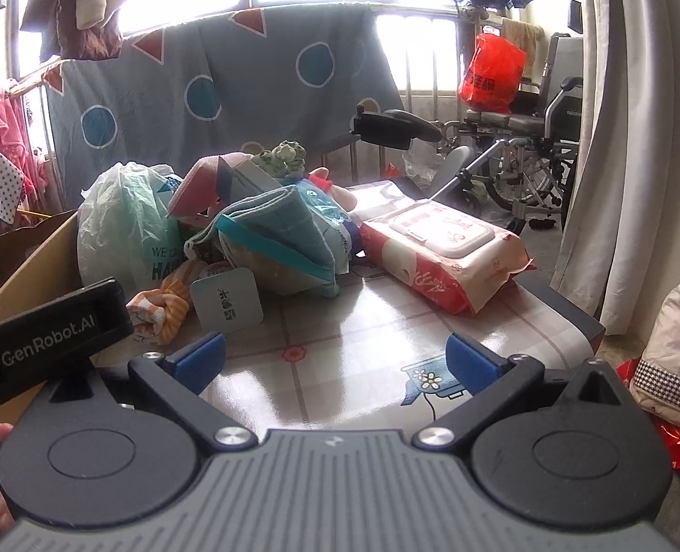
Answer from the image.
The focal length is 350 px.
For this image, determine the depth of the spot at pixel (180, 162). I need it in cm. 145.0 cm, roughly.
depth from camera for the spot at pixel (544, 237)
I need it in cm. That's 133.3 cm.
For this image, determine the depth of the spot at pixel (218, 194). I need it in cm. That's 36.3 cm.
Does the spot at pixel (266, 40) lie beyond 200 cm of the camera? Nope
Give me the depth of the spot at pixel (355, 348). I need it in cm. It's roughly 30.7 cm from the lens.
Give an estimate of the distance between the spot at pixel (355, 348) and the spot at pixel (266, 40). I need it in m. They're about 1.524 m apart.
